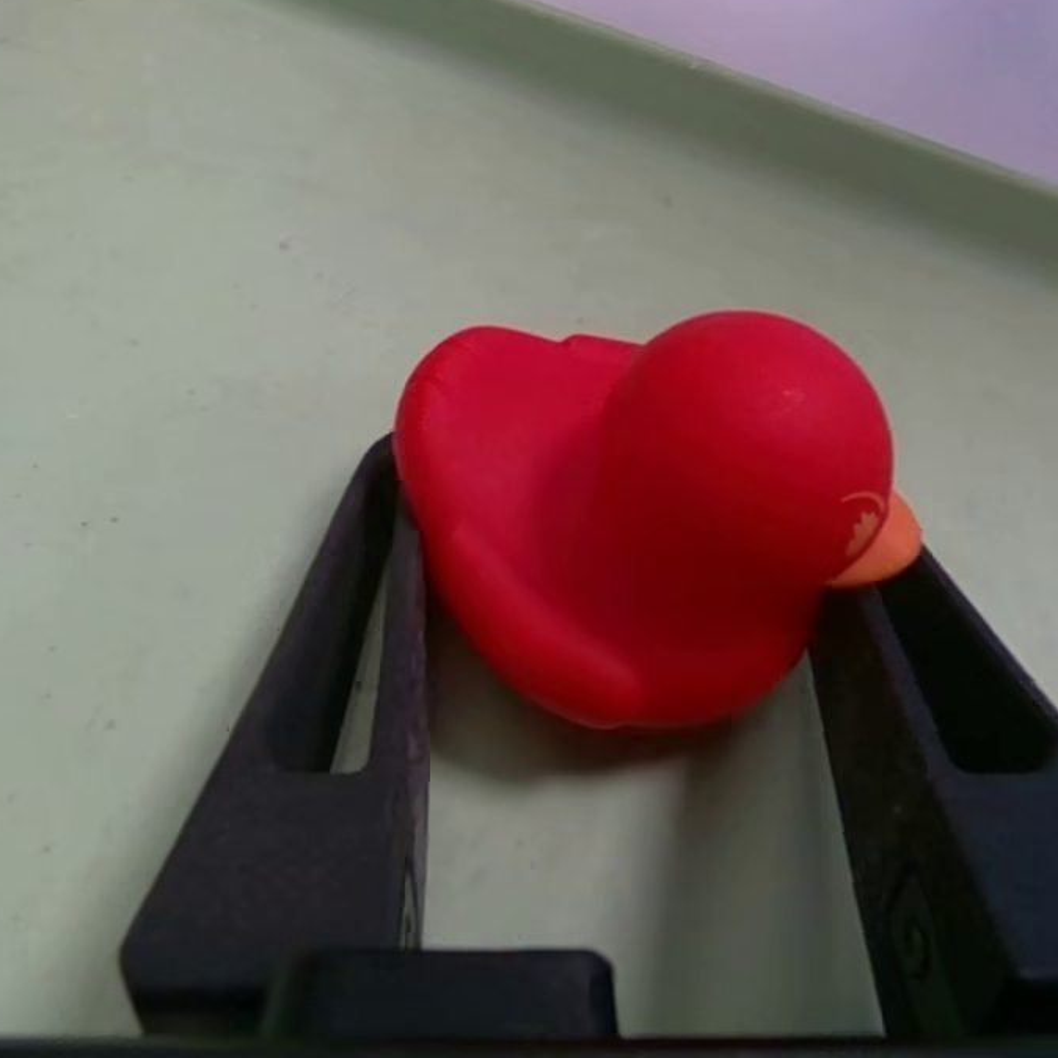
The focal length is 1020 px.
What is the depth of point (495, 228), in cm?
15.2
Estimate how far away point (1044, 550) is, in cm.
13.2
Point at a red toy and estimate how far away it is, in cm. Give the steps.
Position in the image: (652, 482)
Edges: (647, 344), (672, 728)
Size in pixels = √((672 - 647)² + (728 - 344)²) = 385 px
Real size ≈ 3.9 cm
Distance = focal length · real size / size in pixels = 1020 · 3.9 / 385 = 10.3 cm
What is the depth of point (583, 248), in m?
0.15
